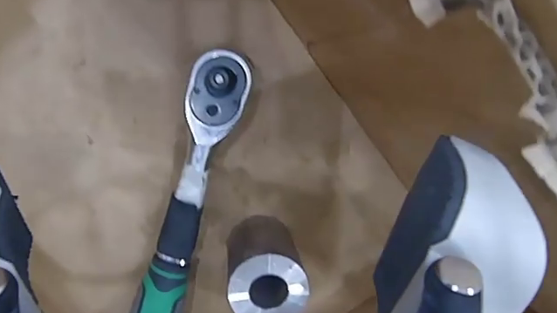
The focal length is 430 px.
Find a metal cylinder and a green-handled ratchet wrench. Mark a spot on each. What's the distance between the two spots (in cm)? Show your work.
Metal cylinder: at (268, 286), depth ≈ 21.5 cm
Green-handled ratchet wrench: at (218, 91), depth ≈ 20.6 cm
Offset across the image ≈ 10.1 cm
Depth offset = 21.5 − 20.6 = 0.9 cm
Total distance = √(offset across the image² + depth offset²) = √(10.1² + 0.9²) = 10.1 cm
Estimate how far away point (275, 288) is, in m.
0.215
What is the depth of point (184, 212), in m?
0.222
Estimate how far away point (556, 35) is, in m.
0.075
